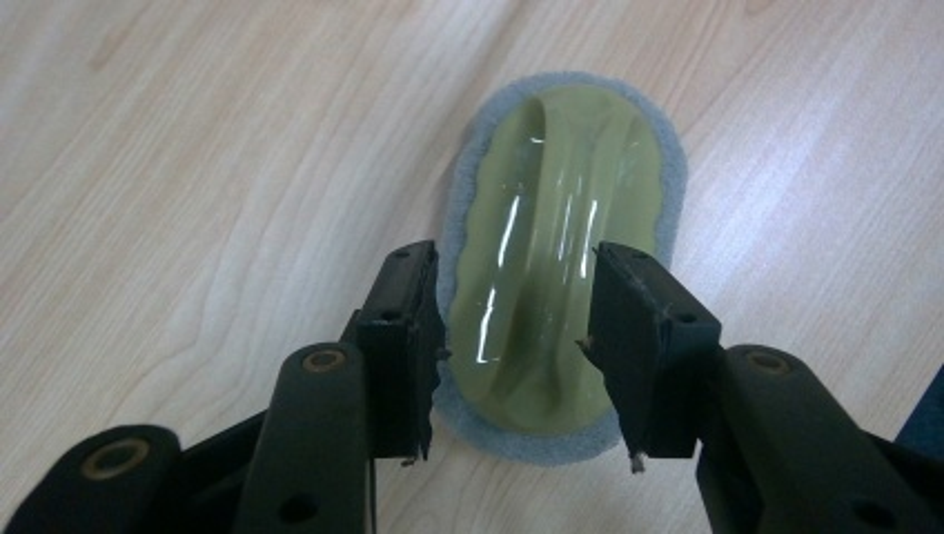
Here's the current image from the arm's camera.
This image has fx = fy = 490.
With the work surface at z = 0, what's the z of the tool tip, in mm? roughly 77 mm
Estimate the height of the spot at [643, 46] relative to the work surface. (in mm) roughly 0 mm
